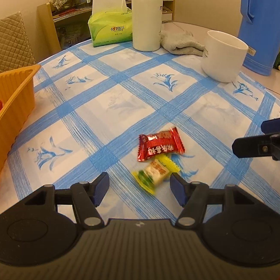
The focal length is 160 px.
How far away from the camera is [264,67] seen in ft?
0.948

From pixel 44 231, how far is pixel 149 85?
0.830 feet

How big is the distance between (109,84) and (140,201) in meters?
0.197

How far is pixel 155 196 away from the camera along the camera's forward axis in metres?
0.158

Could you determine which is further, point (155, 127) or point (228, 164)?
point (155, 127)

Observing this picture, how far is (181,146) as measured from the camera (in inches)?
7.14

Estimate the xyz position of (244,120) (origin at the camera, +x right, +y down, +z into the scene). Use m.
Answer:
(0.166, -0.029, 0.214)

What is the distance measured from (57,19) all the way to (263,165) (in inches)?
36.20

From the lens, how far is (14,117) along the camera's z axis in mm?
183

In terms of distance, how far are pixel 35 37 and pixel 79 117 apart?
3.587ft

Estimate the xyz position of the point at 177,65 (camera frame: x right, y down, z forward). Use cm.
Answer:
(7.7, -15.3, 29.9)

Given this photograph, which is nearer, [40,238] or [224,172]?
[40,238]

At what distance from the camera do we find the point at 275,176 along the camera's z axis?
159mm

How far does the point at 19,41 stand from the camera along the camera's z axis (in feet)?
1.933

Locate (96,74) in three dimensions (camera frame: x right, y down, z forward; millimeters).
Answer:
(-83, -125, 283)

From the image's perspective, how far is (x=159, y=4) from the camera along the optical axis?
24.6cm

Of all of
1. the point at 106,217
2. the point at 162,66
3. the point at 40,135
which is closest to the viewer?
the point at 106,217

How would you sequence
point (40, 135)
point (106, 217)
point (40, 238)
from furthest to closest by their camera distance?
point (40, 135) → point (106, 217) → point (40, 238)

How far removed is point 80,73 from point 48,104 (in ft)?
0.320

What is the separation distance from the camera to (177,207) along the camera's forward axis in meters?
0.151

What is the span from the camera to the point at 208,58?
0.246 m

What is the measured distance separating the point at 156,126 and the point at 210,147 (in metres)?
0.075

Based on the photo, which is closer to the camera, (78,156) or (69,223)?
(69,223)
